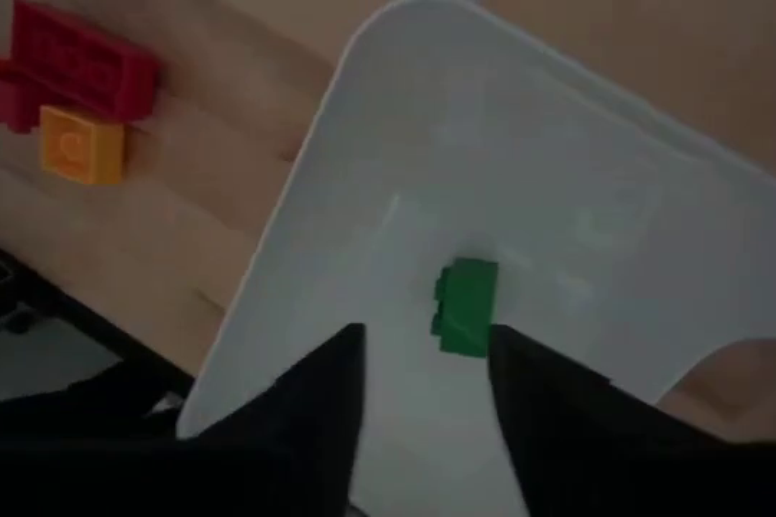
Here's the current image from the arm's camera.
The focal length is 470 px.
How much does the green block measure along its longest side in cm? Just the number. 4.0
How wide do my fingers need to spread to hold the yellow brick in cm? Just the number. 3.8
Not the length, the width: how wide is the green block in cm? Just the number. 2.2
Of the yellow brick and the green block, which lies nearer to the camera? green block
